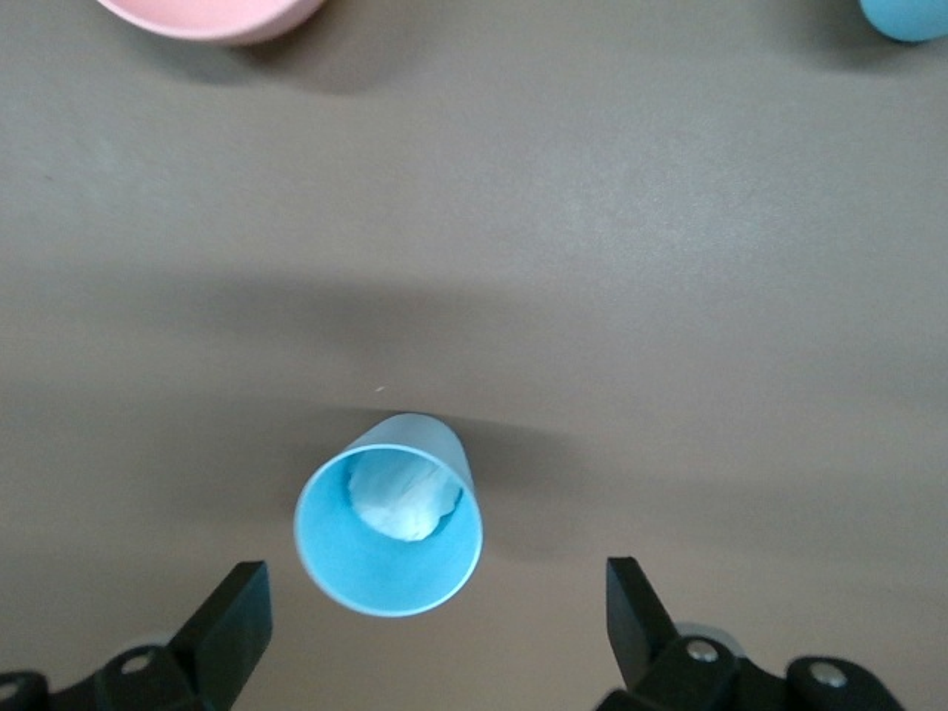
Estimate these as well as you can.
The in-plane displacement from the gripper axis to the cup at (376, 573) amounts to 0.034 m left and 0.050 m down.
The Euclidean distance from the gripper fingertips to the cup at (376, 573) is 0.110 m.
